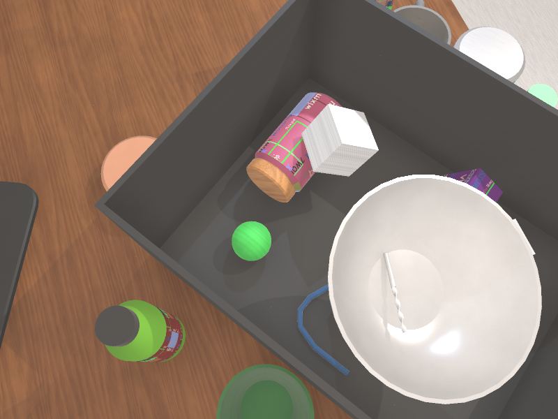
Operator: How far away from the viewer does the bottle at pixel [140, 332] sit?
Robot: Roughly 37.1 cm.
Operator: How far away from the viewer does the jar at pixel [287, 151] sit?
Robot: Roughly 49.3 cm.
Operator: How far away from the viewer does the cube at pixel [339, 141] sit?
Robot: Roughly 44.3 cm.
